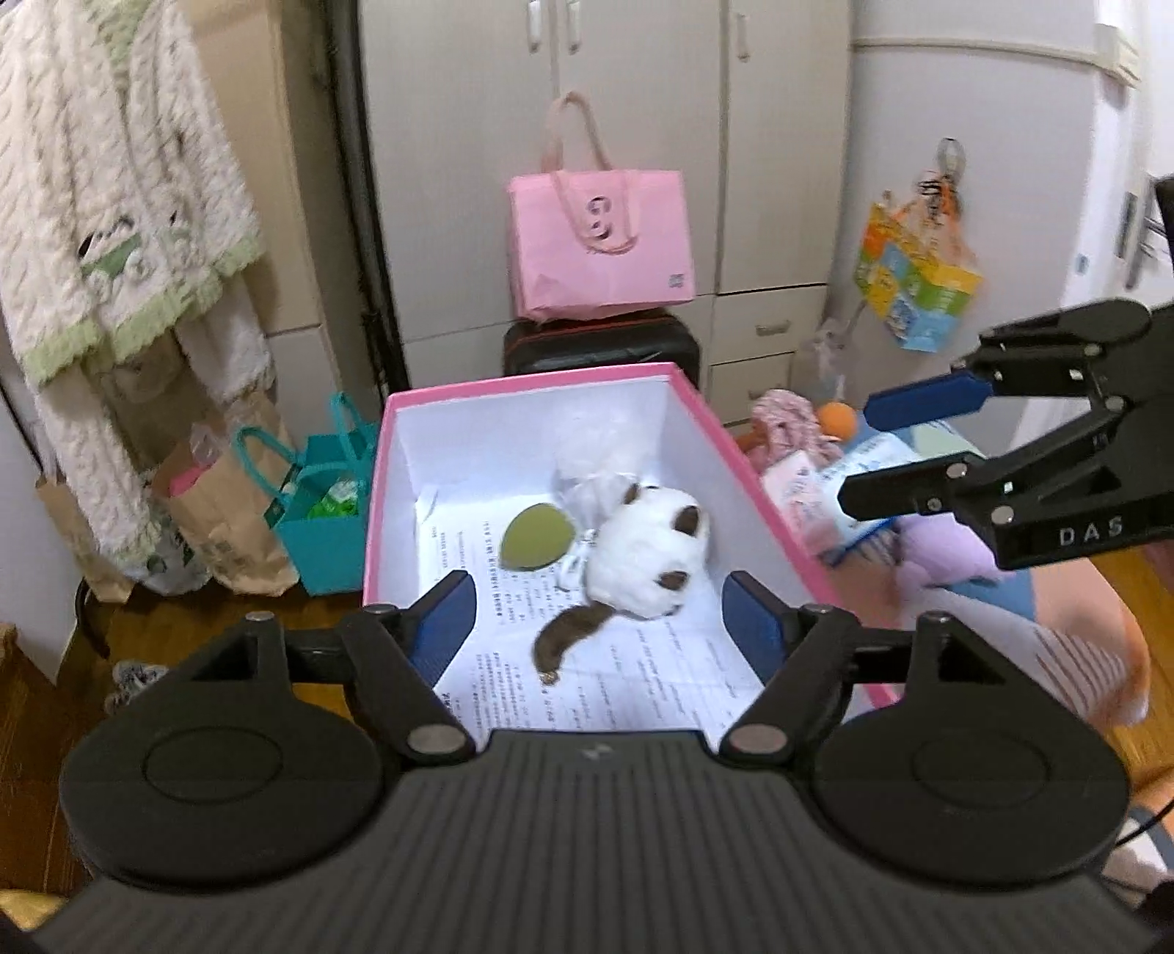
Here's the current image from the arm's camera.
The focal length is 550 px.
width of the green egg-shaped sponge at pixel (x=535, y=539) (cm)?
5.2 centimetres

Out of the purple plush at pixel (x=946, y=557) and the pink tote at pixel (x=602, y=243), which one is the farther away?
the pink tote

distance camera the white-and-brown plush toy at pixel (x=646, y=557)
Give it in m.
0.314 metres

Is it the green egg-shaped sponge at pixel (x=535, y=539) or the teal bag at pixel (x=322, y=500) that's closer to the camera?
the green egg-shaped sponge

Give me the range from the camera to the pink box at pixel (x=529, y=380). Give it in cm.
37.7 centimetres

